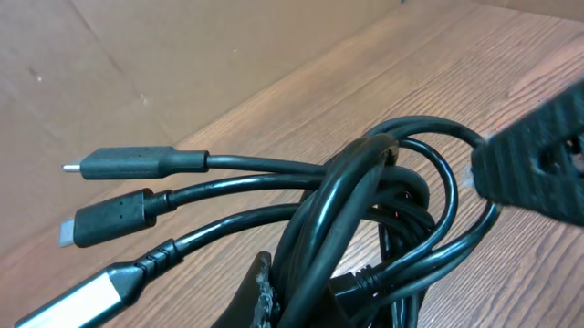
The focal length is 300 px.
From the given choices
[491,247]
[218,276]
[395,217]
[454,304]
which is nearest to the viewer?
[395,217]

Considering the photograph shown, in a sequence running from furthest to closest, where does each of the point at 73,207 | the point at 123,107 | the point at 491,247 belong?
the point at 73,207, the point at 123,107, the point at 491,247

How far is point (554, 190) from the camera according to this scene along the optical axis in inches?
2.60

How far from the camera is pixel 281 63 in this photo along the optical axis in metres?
0.653

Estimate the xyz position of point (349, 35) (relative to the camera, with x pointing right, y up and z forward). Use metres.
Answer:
(0.139, 0.315, 0.720)

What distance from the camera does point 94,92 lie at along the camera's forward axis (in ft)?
1.576

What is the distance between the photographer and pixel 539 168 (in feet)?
0.228

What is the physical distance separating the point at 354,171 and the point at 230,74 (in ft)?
1.862

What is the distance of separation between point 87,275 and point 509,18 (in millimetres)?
923

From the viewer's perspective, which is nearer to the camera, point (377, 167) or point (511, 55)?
point (377, 167)

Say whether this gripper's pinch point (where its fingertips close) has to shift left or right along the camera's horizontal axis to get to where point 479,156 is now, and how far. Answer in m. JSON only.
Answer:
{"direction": "right", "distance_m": 0.054}

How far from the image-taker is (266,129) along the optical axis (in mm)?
570

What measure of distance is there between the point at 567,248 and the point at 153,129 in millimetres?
640

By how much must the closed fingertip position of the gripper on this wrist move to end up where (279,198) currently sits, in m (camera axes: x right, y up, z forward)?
(-0.020, -0.019, 0.366)

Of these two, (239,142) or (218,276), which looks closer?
(218,276)

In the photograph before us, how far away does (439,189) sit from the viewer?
1.329 feet

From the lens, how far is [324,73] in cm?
64.6

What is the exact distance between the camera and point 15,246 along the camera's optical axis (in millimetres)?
528

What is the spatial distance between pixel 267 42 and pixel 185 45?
6.61 inches

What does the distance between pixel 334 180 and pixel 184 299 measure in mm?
389

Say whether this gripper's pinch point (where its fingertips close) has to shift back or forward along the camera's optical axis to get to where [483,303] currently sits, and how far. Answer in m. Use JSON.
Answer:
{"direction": "forward", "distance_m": 0.214}

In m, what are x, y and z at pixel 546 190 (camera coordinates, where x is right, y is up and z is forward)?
(0.058, -0.006, 0.068)

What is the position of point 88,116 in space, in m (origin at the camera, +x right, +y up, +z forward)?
(-0.343, 0.081, 0.492)

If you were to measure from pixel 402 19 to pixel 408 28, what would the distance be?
0.161 feet

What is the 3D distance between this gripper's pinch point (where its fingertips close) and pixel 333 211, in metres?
0.031

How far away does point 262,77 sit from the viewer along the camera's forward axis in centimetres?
64.5

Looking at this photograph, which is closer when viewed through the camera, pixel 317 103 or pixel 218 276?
pixel 218 276
